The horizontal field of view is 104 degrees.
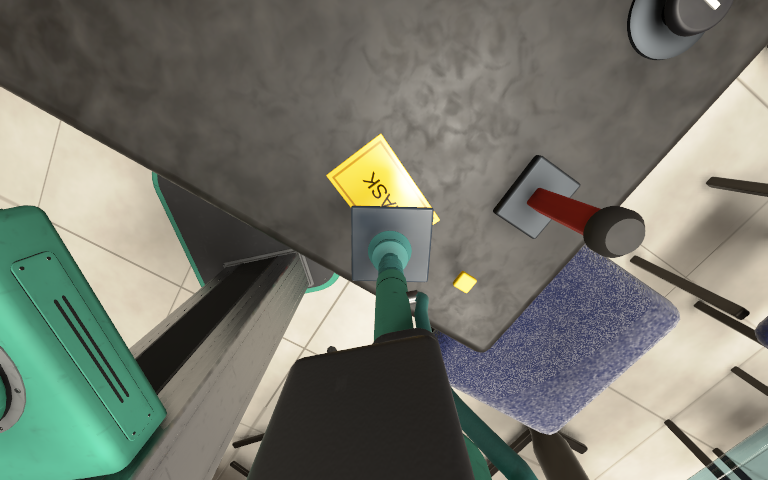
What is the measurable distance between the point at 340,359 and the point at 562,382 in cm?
92.6

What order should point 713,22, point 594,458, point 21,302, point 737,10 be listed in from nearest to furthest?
point 21,302
point 713,22
point 737,10
point 594,458

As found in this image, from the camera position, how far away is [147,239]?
1.238 metres

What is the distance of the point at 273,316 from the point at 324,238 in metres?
0.377

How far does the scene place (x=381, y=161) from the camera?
39.1 cm

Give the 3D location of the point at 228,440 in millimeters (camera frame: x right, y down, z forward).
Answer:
(-247, 319, 481)

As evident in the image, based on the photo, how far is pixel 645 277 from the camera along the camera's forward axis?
1.289 meters

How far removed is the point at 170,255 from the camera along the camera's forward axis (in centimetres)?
126.1

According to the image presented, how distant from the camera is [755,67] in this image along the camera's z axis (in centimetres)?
102.6

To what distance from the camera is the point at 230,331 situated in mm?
578

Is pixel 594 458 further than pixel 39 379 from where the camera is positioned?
Yes

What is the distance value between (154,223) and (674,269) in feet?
7.074

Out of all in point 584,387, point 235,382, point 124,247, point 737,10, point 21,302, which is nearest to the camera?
point 21,302

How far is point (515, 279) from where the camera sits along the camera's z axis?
1.477 ft

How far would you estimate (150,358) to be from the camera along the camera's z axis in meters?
0.550

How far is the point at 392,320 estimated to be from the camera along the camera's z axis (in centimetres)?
12.8

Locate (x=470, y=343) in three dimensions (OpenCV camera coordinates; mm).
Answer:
(140, 168, 490)

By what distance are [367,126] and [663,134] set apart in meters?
0.374

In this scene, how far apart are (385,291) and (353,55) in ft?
1.039

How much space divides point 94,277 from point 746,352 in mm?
2962

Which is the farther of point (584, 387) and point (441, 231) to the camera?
point (584, 387)

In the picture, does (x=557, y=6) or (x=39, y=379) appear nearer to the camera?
(x=39, y=379)

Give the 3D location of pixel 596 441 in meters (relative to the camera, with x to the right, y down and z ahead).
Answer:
(1.130, 1.072, 1.610)
